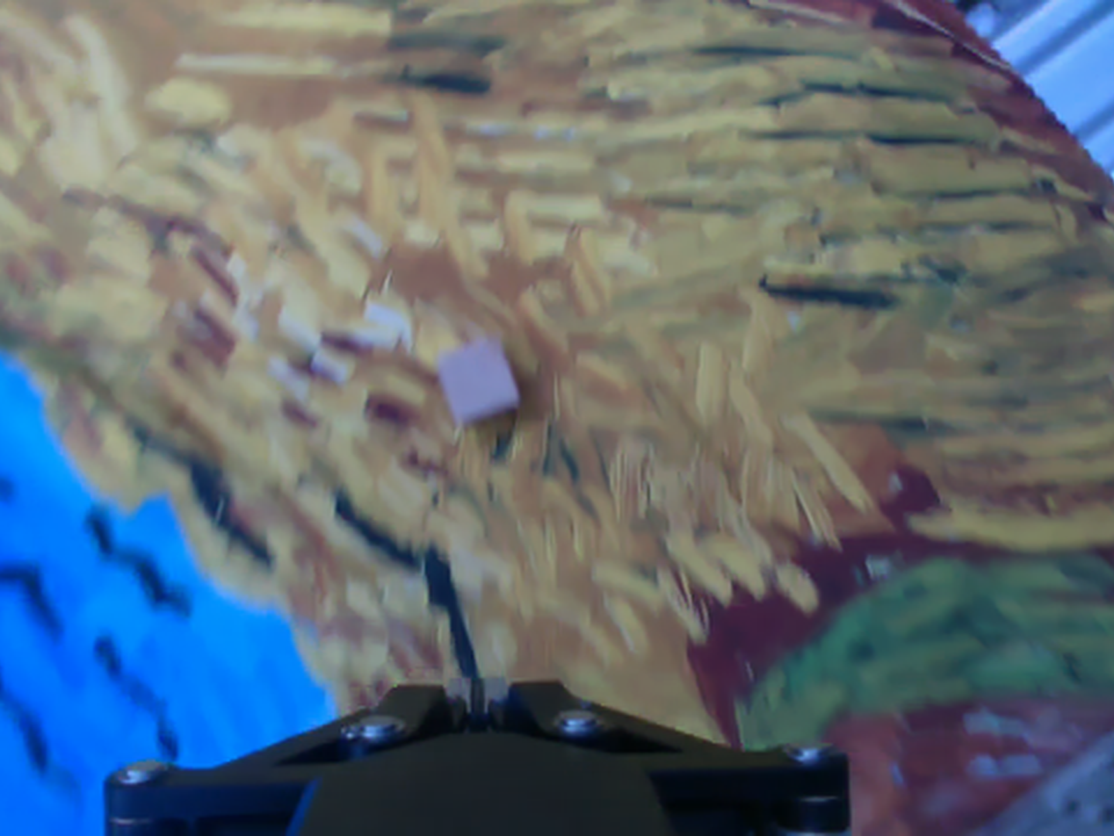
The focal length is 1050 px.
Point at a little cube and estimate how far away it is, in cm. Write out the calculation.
Location: (476, 379)
Opposite edges: (464, 348), (492, 417)
Size in the image = √((492 − 464)² + (417 − 348)²) = 74 px
Real size ≈ 3.2 cm
Distance = focal length × real size / size in the image = 1050 × 3.2 / 74 = 45.4 cm
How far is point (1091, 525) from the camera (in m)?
0.481
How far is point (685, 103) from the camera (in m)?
0.472
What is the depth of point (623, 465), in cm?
48.5
